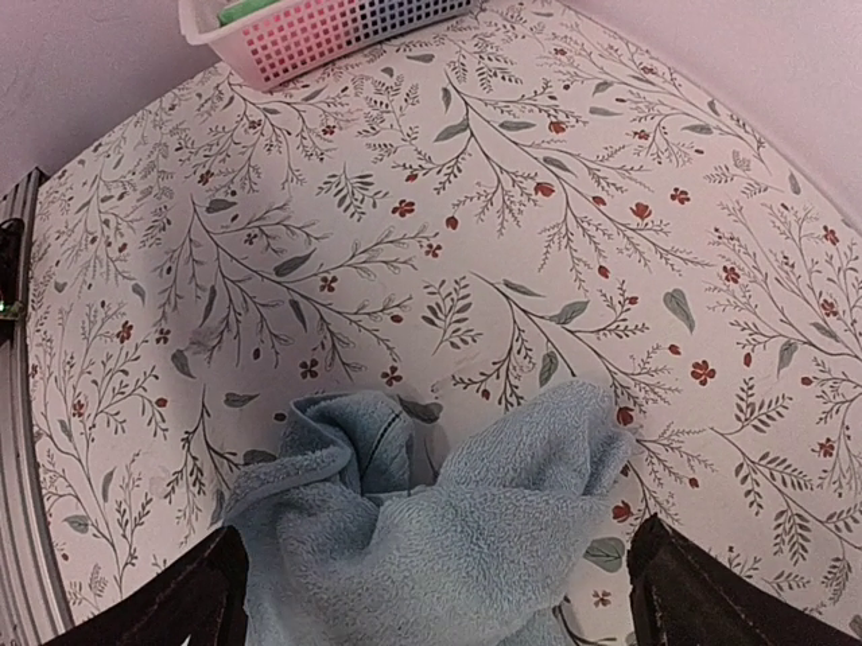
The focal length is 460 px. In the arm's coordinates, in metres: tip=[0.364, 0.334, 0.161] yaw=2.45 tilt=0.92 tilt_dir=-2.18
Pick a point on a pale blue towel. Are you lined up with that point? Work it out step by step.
Pale blue towel: at (462, 561)
Spot straight below the gripper: (461, 547)
Gap right in the picture ~ 0.000 m
Gap up in the picture ~ -0.005 m
Picture right, in the arm's axes = (cos(yaw), sin(yaw)) = (cos(2.45), sin(2.45)) = (-0.770, 0.638)
Picture up, in the arm's axes = (-sin(yaw), cos(yaw)) = (-0.638, -0.770)
Move = gap right * picture right + gap up * picture up = 0.000 * (-0.770, 0.638) + (-0.005) * (-0.638, -0.770) = (0.003, 0.004) m
New position = tip + move = (0.364, 0.334) + (0.003, 0.004) = (0.367, 0.338) m
Length of the move = sqrt(0.003**2 + 0.004**2) = 0.005 m
Lined up (within 0.02 m)? 0.005 < 0.02, so yes
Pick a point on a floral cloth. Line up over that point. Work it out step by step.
Floral cloth: at (494, 207)
Spot straight below the gripper: (461, 547)
Gap right in the picture ~ 0.030 m
Gap up in the picture ~ 0.223 m
Picture right, in the arm's axes = (cos(yaw), sin(yaw)) = (cos(2.45), sin(2.45)) = (-0.770, 0.638)
Picture up, in the arm's axes = (-sin(yaw), cos(yaw)) = (-0.638, -0.770)
Move = gap right * picture right + gap up * picture up = 0.030 * (-0.770, 0.638) + 0.223 * (-0.638, -0.770) = (-0.165, -0.153) m
New position = tip + move = (0.364, 0.334) + (-0.165, -0.153) = (0.199, 0.181) m
Length of the move = sqrt((-0.165)**2 + (-0.153)**2) = 0.225 m
Lined up before moving (within 0.02 m)? 0.225 >= 0.02, so no
